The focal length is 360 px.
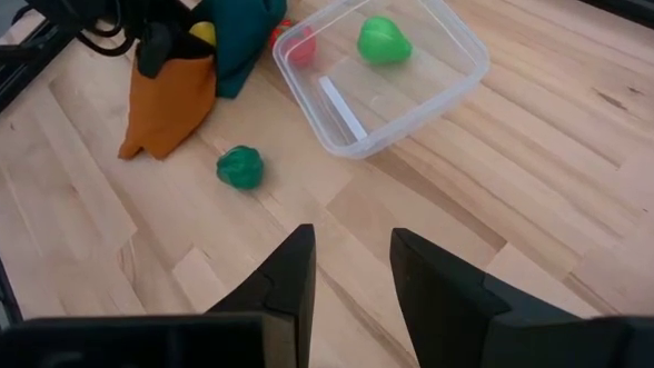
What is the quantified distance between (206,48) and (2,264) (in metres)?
0.431

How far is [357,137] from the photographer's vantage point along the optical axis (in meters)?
0.408

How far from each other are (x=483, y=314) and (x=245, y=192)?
38.6 cm

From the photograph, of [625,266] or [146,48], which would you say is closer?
[625,266]

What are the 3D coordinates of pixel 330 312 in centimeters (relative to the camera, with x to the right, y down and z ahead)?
(0.4, 12.6, 35.5)

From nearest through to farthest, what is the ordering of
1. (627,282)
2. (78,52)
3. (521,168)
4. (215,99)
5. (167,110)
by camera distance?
(627,282) < (521,168) < (167,110) < (215,99) < (78,52)

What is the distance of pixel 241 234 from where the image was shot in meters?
0.412

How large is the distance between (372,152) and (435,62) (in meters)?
0.129

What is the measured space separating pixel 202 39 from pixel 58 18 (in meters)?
0.165

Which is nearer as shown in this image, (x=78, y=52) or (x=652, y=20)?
(x=652, y=20)

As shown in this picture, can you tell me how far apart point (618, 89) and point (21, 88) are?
88.2cm

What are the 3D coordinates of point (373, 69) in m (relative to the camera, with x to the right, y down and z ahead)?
(0.055, -0.136, 0.433)

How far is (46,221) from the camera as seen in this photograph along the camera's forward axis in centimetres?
50.8

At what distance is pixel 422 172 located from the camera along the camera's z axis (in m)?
0.375

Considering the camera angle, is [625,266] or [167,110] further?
[167,110]

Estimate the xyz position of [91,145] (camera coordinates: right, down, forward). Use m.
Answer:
(-0.356, -0.059, 0.533)

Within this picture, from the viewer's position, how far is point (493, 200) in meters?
0.347

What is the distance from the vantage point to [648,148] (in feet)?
1.066

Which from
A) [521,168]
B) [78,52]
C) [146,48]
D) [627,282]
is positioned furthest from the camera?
[78,52]

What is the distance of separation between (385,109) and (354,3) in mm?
126

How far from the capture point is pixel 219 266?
0.406 m

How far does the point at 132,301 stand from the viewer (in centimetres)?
42.3

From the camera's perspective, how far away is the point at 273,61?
0.481 m
